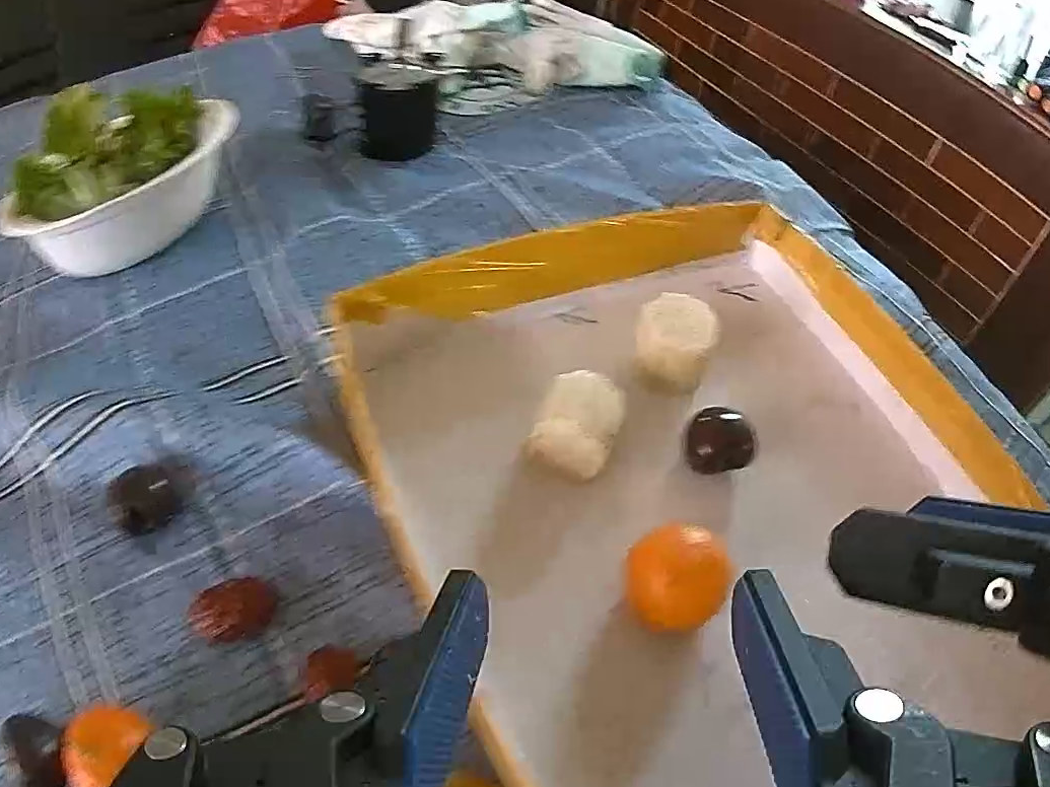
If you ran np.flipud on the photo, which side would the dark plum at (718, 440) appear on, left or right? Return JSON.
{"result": "right"}

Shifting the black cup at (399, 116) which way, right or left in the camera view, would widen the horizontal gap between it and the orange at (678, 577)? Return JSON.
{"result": "left"}

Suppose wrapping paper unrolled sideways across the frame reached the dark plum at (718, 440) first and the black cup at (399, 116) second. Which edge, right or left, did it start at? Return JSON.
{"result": "right"}

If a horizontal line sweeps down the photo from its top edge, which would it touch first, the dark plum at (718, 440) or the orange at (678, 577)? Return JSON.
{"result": "the dark plum"}

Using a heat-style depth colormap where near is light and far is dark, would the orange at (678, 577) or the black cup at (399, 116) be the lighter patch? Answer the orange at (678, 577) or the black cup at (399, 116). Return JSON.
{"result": "the orange"}

